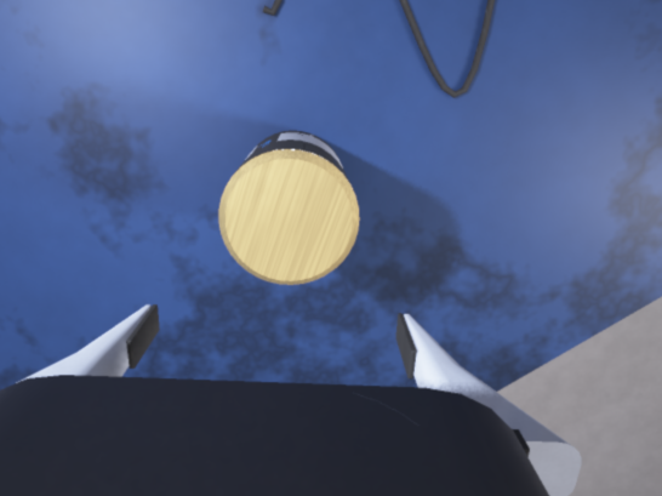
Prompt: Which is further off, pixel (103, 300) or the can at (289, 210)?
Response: Pixel (103, 300).

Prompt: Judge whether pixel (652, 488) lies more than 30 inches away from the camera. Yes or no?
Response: Yes.

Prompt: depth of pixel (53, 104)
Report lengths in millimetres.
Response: Approximately 315 millimetres.

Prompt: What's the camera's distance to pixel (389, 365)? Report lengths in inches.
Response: Approximately 15.8 inches.

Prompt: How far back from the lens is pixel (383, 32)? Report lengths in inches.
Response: Approximately 12.3 inches.

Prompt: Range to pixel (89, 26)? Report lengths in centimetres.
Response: Approximately 30.0 centimetres.

